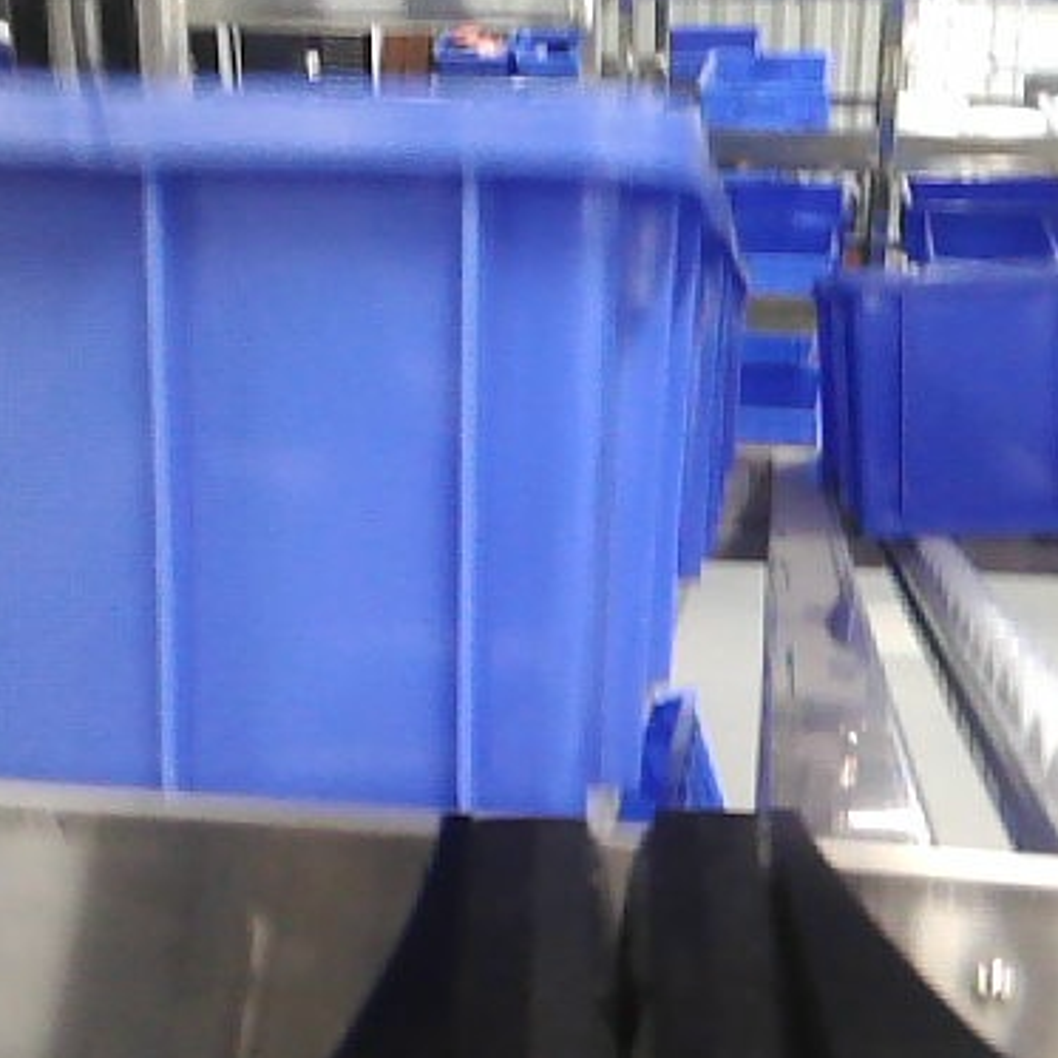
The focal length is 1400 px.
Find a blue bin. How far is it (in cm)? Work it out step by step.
Position in the image: (134, 489)
Endpoints: (210, 789), (223, 97)
Apparent span = √((223 - 210)² + (789 - 97)²) = 692 px
Physical span ≈ 14.8 cm
Distance from the camera = focal length × physical span / apparent span = 1400 × 14.8 / 692 = 29.9 cm
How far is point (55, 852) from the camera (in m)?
0.30
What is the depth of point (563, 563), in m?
0.30
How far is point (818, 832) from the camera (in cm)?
31.0
